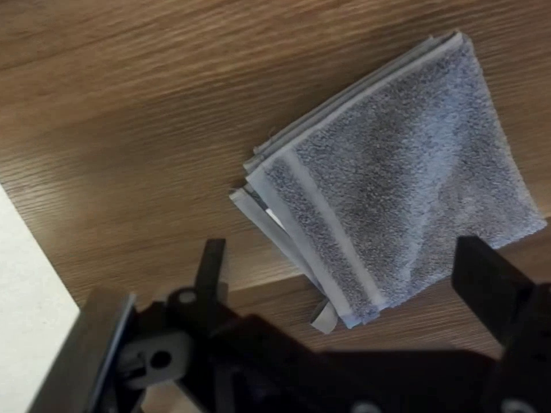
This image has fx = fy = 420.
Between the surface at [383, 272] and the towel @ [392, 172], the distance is 0.09 meters.
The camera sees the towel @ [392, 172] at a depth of 0.32 meters.
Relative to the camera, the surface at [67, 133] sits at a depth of 0.32 meters.
